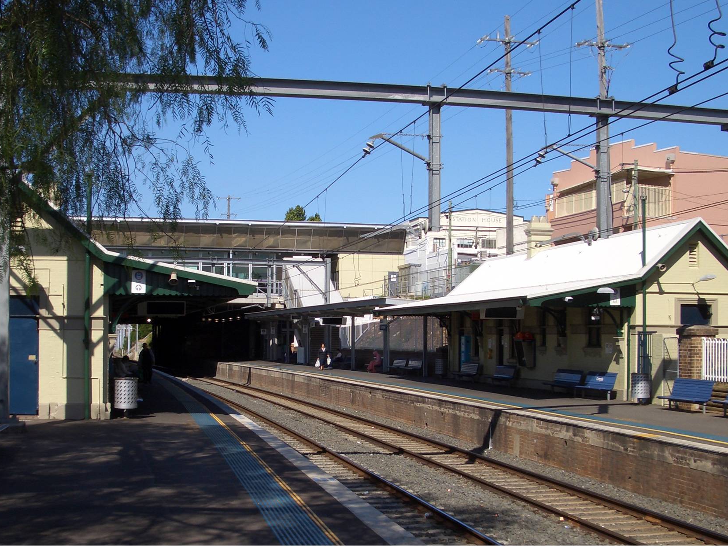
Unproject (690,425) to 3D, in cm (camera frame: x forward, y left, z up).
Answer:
(1371, -587, -273)

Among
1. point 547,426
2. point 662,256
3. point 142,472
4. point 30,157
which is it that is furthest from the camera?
point 662,256

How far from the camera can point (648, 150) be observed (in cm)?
4164

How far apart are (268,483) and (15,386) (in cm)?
740

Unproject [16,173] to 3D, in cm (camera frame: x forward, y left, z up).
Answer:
(783, 364, 105)

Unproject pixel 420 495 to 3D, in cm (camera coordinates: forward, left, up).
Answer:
(1059, -79, -311)

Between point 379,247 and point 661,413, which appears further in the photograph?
point 379,247

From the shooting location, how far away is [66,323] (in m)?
14.7

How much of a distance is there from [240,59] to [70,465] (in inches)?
234

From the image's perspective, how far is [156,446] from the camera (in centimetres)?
1209

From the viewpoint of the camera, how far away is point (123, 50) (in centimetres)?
844

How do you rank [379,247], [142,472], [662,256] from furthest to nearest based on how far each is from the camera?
[379,247]
[662,256]
[142,472]

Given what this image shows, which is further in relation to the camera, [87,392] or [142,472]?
[87,392]

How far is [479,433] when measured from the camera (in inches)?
642

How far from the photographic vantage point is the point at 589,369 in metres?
19.9

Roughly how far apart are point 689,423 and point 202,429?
9.06m

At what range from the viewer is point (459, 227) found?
57694 mm

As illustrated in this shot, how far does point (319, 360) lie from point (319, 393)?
842 cm

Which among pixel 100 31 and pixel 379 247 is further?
pixel 379 247

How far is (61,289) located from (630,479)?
10.9 metres

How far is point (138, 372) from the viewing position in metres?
31.8

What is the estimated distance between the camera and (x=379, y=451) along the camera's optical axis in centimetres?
1480

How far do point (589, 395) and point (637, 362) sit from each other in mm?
1761
